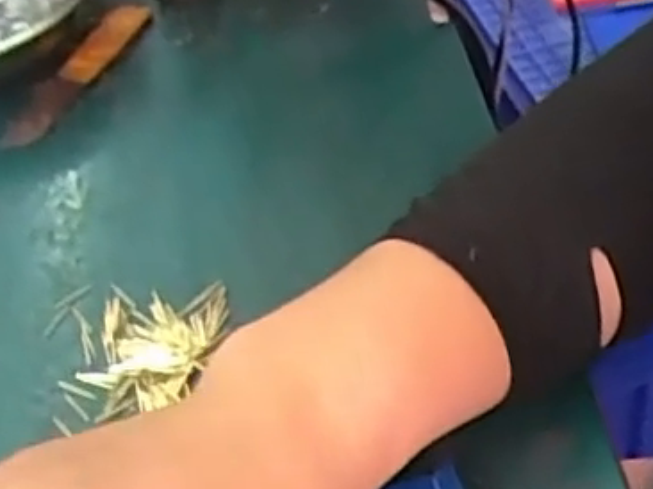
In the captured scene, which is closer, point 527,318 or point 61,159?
point 527,318

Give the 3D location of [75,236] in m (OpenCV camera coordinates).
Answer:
(-0.096, -0.003, 0.407)

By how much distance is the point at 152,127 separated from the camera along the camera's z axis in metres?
0.46

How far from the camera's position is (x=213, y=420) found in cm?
26.0

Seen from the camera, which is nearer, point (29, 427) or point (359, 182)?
point (29, 427)

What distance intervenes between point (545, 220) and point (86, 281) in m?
0.17

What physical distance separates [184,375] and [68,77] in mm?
191

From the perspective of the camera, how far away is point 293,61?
480 millimetres

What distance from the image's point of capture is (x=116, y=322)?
0.37m

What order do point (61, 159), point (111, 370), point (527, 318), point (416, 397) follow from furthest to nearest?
point (61, 159), point (111, 370), point (527, 318), point (416, 397)

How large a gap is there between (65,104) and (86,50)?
1.34 inches

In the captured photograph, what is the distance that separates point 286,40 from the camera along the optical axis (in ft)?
1.60

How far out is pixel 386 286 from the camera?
29.4 centimetres

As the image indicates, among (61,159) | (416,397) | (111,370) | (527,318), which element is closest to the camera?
(416,397)

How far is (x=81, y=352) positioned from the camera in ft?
1.20

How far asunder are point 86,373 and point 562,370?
15.7 cm

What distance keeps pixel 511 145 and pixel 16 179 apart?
0.717ft

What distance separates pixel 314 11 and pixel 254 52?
37 millimetres

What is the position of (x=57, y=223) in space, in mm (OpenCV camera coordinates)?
(-104, -8, 414)

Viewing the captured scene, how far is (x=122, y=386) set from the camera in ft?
1.15

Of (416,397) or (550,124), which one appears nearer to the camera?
(416,397)

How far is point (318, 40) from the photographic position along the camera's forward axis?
0.49 m

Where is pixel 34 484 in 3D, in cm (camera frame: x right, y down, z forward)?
(-6.3, 5.1, 22.8)
